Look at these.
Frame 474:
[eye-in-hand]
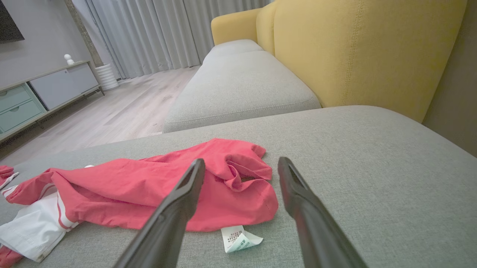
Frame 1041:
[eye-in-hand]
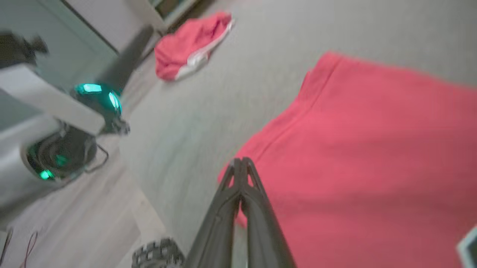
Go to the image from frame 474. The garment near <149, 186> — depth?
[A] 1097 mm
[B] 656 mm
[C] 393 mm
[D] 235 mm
D
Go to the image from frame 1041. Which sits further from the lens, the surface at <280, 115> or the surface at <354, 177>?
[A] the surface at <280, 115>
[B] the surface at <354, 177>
A
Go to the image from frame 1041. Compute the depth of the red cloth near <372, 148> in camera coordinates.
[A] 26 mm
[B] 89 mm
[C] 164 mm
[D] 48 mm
C
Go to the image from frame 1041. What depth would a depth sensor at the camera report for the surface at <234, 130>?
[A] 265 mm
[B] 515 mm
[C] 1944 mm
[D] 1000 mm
A
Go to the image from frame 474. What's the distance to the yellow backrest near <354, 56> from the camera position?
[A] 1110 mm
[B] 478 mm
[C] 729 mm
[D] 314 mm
B
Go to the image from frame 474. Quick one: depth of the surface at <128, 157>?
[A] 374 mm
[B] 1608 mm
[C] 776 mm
A
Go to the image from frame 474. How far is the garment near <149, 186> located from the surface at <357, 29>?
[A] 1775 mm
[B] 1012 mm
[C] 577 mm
C
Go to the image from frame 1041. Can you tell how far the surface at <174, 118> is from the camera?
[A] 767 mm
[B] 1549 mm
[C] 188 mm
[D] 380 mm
D
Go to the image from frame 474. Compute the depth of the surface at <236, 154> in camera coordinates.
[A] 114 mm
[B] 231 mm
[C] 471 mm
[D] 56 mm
B
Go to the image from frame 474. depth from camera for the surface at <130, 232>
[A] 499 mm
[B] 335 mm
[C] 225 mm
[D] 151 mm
C
